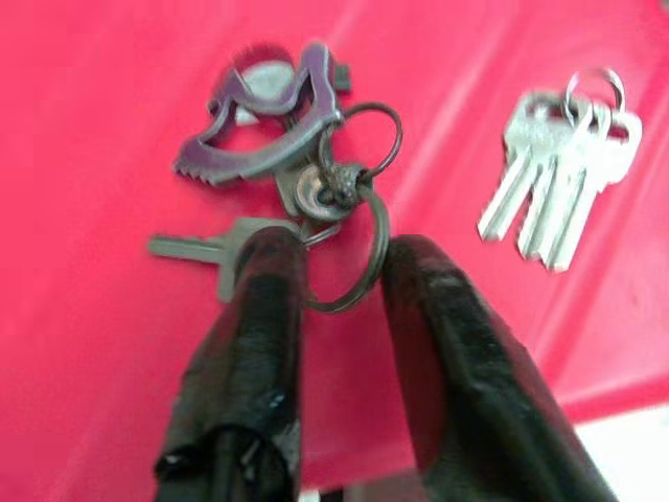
**Roughly how far is the spot at pixel (31,194) from the spot at pixel (195,38) in the actual scene, in centimeters? A rough figure will do.**
I get 8 cm.

**Roughly how far is the spot at pixel (187,320) from the spot at pixel (343,182) in the actual scene, in centimeters? A rough figure will do.**
I get 6 cm.

**Roughly how far is the spot at pixel (532,215) from the spot at pixel (271,130) in the actual scene, in centimeters? A rough figure will do.**
I get 8 cm.

**What's the distance to the spot at pixel (187,320) from the camera position, in centimeters? A rough figure will do.**
It's roughly 12 cm from the lens.

